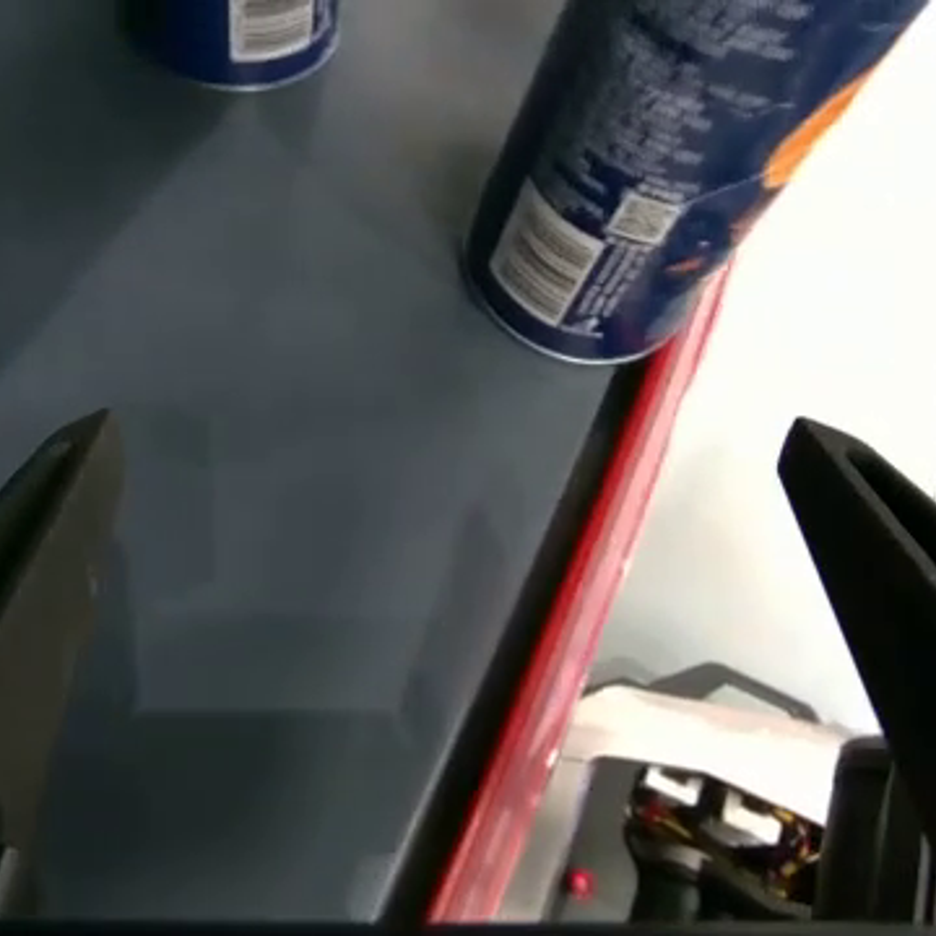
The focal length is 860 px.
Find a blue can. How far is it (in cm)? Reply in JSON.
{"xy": [235, 42], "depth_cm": 23.4}
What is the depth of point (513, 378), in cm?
21.9
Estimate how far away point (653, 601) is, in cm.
112.3
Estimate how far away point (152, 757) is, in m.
0.170
